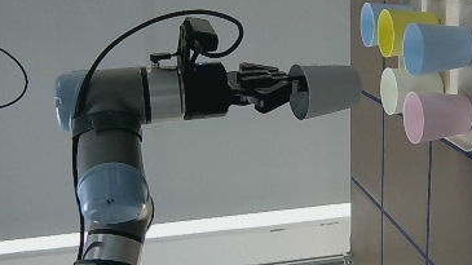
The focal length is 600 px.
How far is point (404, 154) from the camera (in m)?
1.153
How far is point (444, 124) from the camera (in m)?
0.851
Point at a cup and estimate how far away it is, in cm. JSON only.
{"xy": [433, 116], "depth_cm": 84.1}
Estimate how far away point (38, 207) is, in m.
1.999
